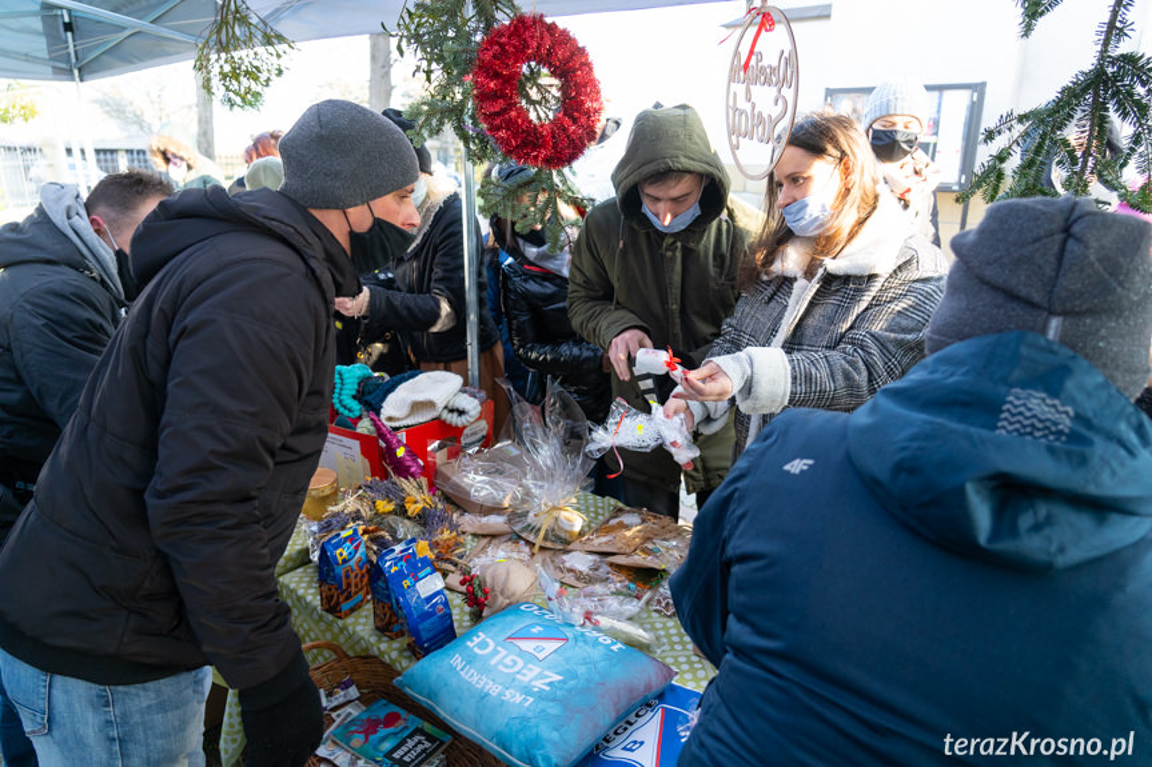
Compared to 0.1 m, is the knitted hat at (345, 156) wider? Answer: Yep
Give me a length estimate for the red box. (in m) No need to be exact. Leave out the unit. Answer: 0.4
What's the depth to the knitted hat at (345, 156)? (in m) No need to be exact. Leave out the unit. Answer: 1.3
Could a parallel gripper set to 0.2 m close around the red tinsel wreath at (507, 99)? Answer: Nope
